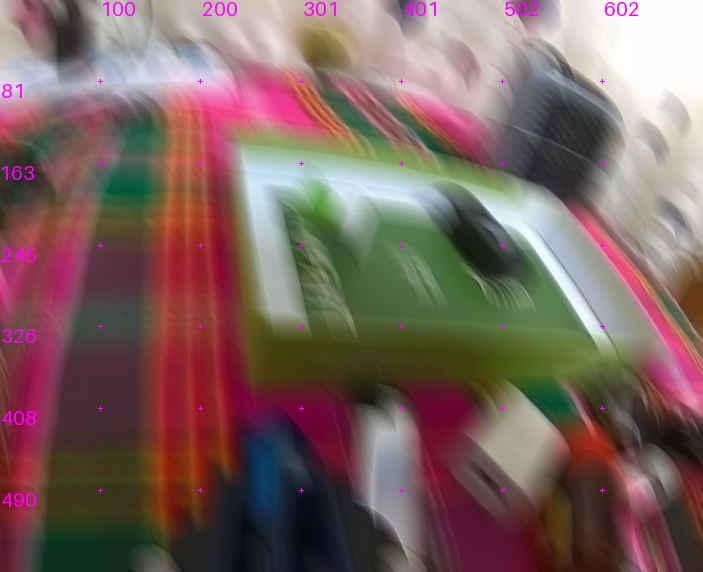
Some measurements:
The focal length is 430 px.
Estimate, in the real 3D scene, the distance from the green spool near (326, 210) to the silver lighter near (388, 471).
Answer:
Approx. 12.5 cm.
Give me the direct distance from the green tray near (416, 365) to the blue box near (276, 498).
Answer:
Approx. 7.5 cm.
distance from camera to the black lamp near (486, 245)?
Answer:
Approx. 23.6 cm.
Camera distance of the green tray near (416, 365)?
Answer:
Approx. 15.3 cm.
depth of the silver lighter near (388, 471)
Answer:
Approx. 12.8 cm.
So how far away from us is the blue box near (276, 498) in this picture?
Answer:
Approx. 9.6 cm.
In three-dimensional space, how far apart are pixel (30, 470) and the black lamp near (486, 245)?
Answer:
Approx. 23.6 cm.
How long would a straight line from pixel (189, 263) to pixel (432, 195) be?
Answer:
Approx. 16.7 cm.
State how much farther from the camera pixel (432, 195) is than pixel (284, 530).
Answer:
Approx. 19.3 cm.
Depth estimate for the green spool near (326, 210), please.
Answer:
Approx. 20.7 cm.
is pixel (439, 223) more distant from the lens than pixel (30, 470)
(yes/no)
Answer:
Yes.
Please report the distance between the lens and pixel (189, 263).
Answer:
Approx. 18.3 cm.
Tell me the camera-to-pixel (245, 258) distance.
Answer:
Approx. 15.1 cm.
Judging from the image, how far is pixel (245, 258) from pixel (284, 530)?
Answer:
Approx. 9.4 cm.
